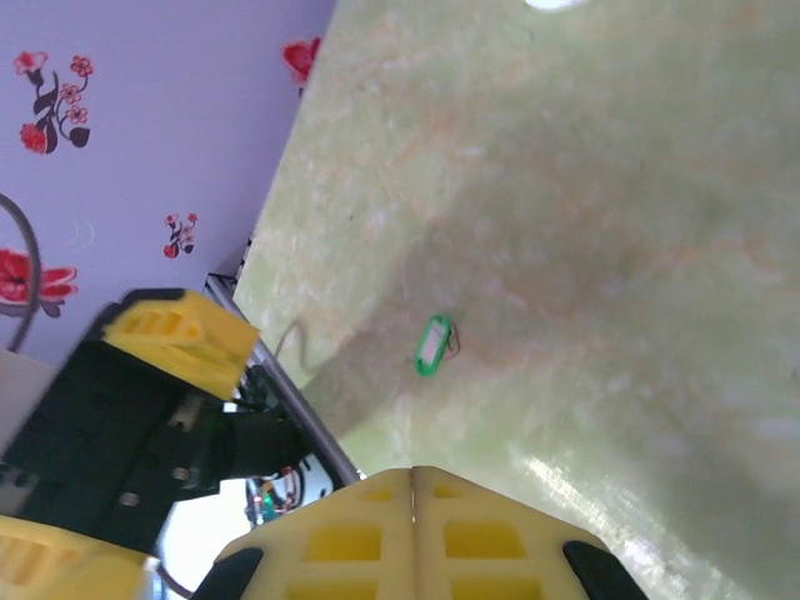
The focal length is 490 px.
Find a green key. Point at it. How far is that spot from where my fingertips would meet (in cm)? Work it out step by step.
Where the fingertips would meet: at (412, 491), depth: about 9.3 cm
Green key: at (433, 344), depth: about 35.8 cm
Ahead = object depth - fingertip depth = 35.8 - 9.3 = 26.5 cm
Right of the fingertips: about 2.0 cm
Down from the fingertips: about -0.5 cm
Total distance = sqrt(ahead^2 + right^2 + down^2) = sqrt(26.5^2 + 2.0^2 + (-0.5)^2) = 26.6 cm
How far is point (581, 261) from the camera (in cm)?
28.8
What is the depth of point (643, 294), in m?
0.259
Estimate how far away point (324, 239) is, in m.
0.496
